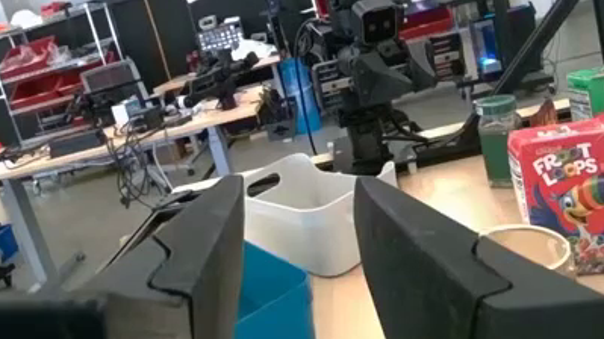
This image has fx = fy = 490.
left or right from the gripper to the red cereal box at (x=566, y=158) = right
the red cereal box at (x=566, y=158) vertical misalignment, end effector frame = down 113 mm
